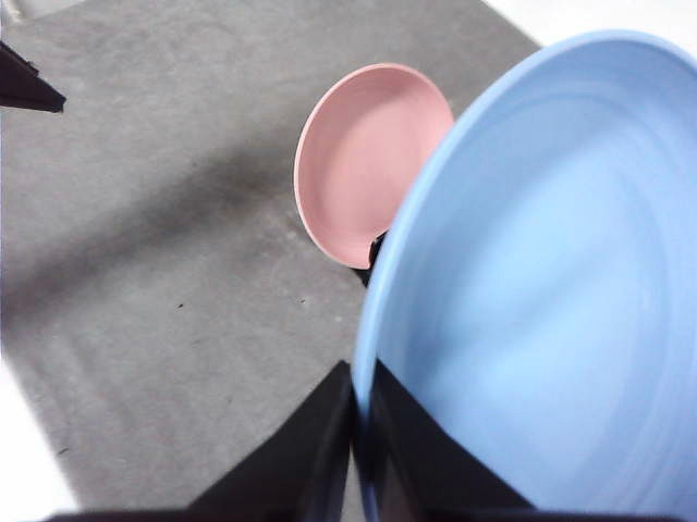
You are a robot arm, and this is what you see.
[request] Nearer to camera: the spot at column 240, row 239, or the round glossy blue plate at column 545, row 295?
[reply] Should be the round glossy blue plate at column 545, row 295.
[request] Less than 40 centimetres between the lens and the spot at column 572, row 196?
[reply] Yes.
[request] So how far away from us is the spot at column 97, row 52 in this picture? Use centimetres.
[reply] Its depth is about 65.2 centimetres.
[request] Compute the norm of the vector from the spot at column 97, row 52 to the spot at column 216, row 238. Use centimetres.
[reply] roughly 33.3 centimetres
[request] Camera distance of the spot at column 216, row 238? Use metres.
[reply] Roughly 0.540 metres from the viewpoint.
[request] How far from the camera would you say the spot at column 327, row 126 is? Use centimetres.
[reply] Approximately 46.5 centimetres.
